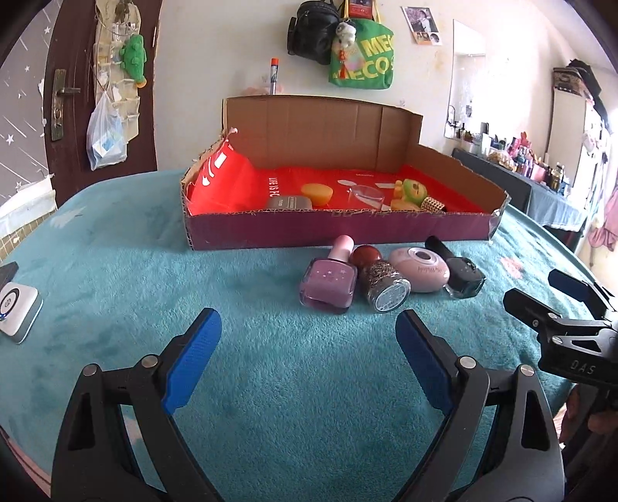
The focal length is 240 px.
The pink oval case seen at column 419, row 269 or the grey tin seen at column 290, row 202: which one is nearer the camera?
The pink oval case
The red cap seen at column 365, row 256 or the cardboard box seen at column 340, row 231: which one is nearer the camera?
The red cap
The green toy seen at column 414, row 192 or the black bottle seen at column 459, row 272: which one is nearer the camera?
The black bottle
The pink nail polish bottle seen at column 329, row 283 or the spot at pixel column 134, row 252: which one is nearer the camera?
The pink nail polish bottle seen at column 329, row 283
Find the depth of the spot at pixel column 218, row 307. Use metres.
0.146 m
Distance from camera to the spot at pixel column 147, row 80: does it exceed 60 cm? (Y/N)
Y
